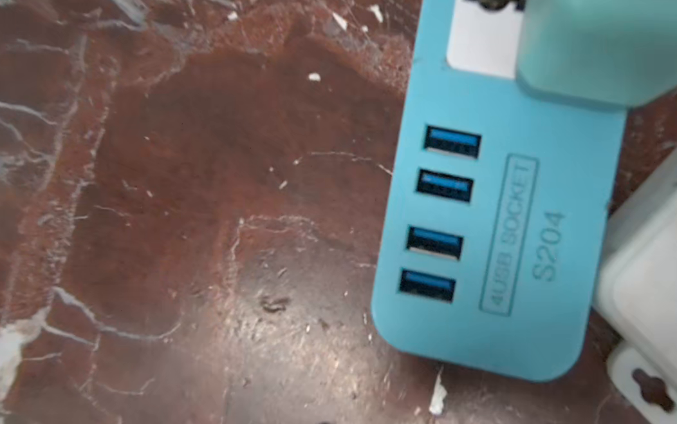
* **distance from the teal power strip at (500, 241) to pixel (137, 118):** 5 in
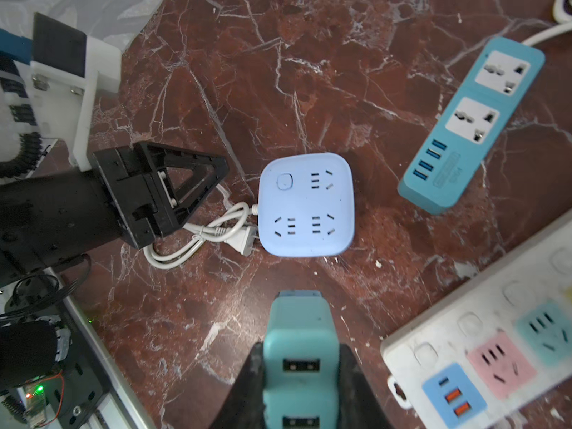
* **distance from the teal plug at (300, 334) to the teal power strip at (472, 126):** 9 in
